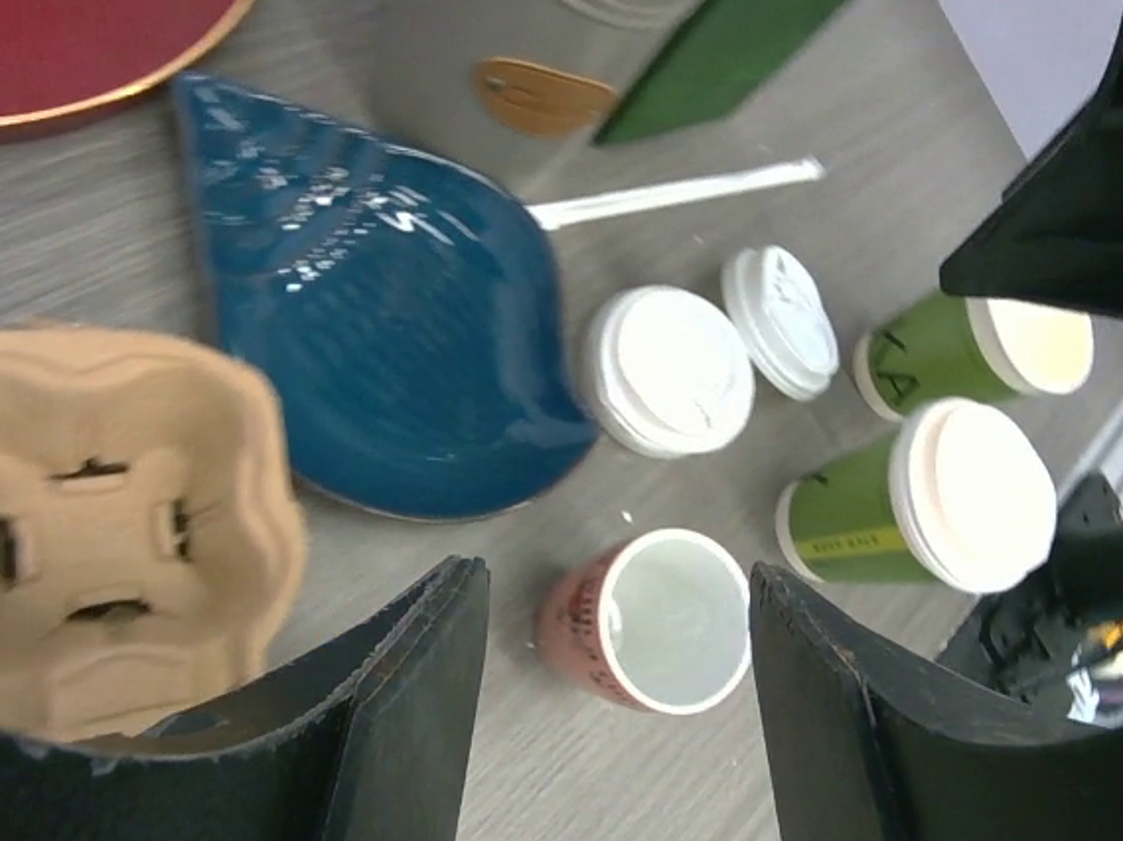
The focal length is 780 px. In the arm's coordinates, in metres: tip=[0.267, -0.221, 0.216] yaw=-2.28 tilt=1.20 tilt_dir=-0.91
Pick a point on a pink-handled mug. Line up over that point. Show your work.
Pink-handled mug: at (646, 626)
Going straight down, the gripper lands at: (392, 640)
Offset right in the picture ≈ 0.106 m
Offset up in the picture ≈ 0.008 m
Picture right, in the arm's axes = (cos(yaw), sin(yaw)) = (cos(-2.28), sin(-2.28)) = (-0.651, -0.759)
Picture up, in the arm's axes = (-sin(yaw), cos(yaw)) = (0.759, -0.651)
Move = offset right × picture right + offset up × picture up = 0.106 × (-0.651, -0.759) + 0.008 × (0.759, -0.651) = (-0.063, -0.086) m
Goal = tip + move = (0.267, -0.221) + (-0.063, -0.086) = (0.204, -0.307) m
Distance to move = √((-0.063)² + (-0.086)²) = 0.107 m
Lined up to begin with (within 0.02 m)? 0.107 ≥ 0.02, so no
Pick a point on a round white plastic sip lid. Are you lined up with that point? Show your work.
Round white plastic sip lid: at (774, 305)
Going straight down, the gripper lands at: (392, 640)
Offset right in the picture ≈ 0.177 m
Offset up in the picture ≈ 0.179 m
Picture right, in the arm's axes = (cos(yaw), sin(yaw)) = (cos(-2.28), sin(-2.28)) = (-0.651, -0.759)
Picture up, in the arm's axes = (-sin(yaw), cos(yaw)) = (0.759, -0.651)
Move = offset right × picture right + offset up × picture up = 0.177 × (-0.651, -0.759) + 0.179 × (0.759, -0.651) = (0.021, -0.251) m
Goal = tip + move = (0.267, -0.221) + (0.021, -0.251) = (0.288, -0.472) m
Distance to move = √(0.021² + (-0.251)²) = 0.252 m
Lined up (within 0.02 m)? 0.252 ≥ 0.02, so no
